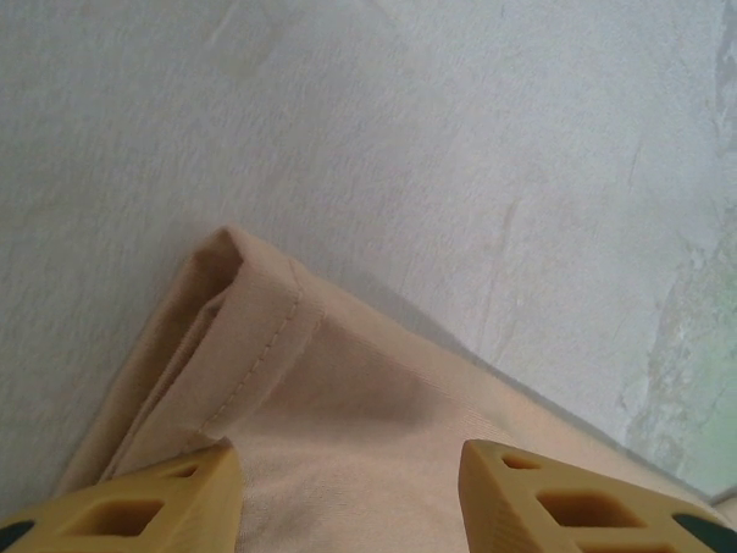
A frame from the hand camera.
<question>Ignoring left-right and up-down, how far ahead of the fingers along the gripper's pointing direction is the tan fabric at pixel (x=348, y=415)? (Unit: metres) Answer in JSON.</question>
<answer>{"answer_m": 0.021}</answer>
